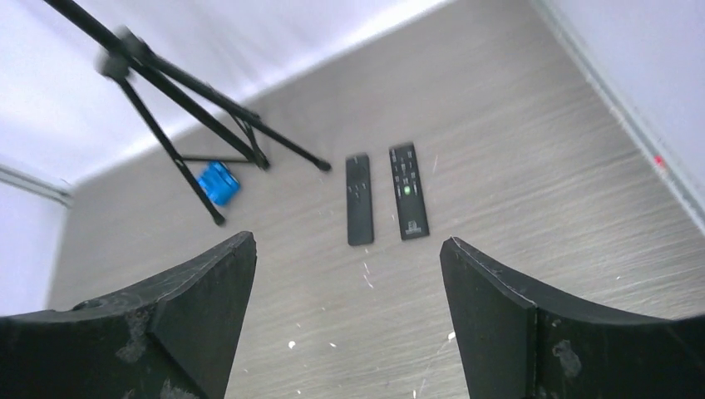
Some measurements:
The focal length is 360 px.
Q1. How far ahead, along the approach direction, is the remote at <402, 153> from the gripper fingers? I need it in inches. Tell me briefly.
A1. 13.1 inches more.

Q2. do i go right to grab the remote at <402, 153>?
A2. Yes.

